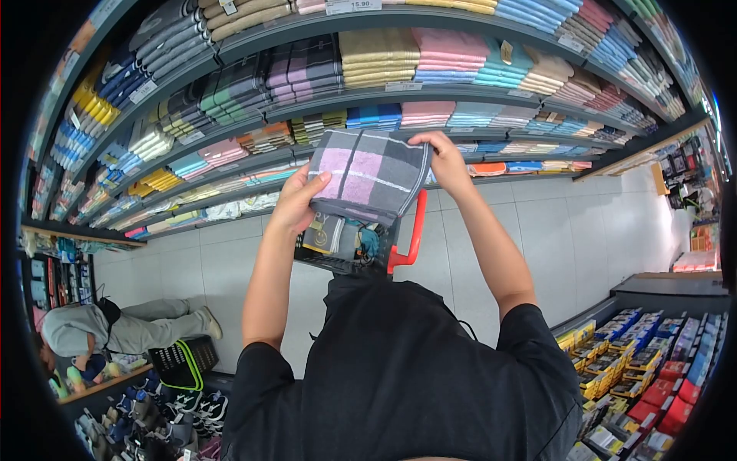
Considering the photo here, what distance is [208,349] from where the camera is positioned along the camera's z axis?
1.483 metres

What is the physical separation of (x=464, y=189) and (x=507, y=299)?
221mm

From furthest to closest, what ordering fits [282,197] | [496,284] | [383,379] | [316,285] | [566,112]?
[316,285], [566,112], [496,284], [282,197], [383,379]

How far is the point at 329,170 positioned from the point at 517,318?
14.97 inches

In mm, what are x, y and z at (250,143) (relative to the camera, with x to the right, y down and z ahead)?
(-480, -348, 743)

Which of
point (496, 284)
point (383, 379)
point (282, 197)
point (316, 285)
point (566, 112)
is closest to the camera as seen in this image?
point (383, 379)

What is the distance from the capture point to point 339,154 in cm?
35.5

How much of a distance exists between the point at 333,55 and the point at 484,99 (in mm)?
527

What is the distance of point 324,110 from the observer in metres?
0.646

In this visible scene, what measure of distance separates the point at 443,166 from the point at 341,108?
0.459 meters

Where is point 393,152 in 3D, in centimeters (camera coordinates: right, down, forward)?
(2.5, -13.8, 37.3)

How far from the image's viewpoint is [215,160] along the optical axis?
0.792m

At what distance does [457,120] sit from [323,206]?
72.1 centimetres

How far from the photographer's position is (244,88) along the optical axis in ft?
1.390

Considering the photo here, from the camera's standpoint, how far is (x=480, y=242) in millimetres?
400

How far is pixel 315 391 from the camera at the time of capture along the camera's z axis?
0.220 m

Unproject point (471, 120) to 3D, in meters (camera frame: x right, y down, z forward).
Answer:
(0.377, -0.464, 0.815)

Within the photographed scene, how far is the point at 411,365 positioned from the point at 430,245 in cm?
133.1

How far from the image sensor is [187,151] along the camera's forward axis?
62.7cm

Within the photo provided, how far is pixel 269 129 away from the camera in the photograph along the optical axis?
696 mm

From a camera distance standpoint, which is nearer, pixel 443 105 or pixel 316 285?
pixel 443 105

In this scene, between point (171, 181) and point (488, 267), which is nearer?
point (488, 267)

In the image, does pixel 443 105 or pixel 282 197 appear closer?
pixel 282 197
